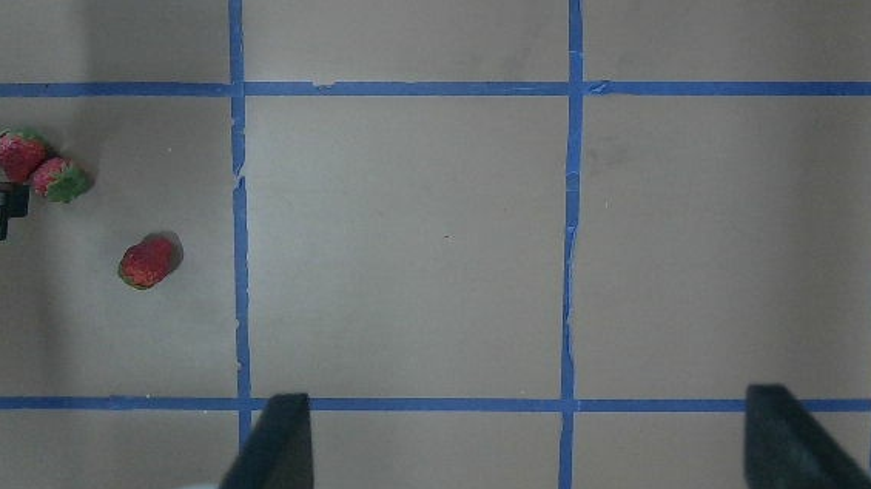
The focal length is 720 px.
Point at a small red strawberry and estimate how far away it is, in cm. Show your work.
Position in the image: (20, 150)
Edges: (3, 170), (35, 132)
Apparent size = √((35 - 3)² + (170 - 132)²) = 50 px
True size ≈ 3.3 cm
Depth = focal length · true size / apparent size = 720 · 3.3 / 50 = 47.5 cm
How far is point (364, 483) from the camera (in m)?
0.55
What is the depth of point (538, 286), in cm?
53.2
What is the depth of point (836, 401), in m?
0.54
